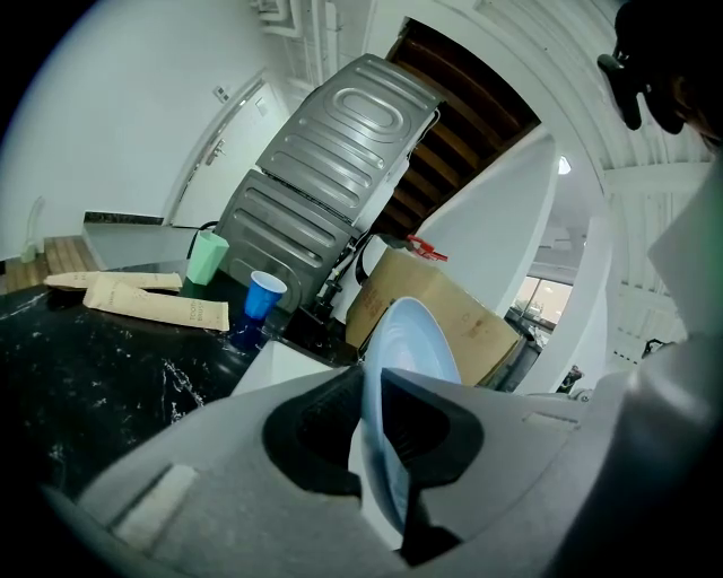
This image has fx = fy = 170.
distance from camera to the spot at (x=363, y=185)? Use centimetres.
59.2 cm.
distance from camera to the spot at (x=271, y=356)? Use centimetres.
30.4 cm.
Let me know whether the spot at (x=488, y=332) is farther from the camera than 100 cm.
No.
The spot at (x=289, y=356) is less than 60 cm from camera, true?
Yes.
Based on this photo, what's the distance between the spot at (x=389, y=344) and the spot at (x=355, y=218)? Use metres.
0.563 m.
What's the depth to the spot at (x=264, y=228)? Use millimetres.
575 mm.
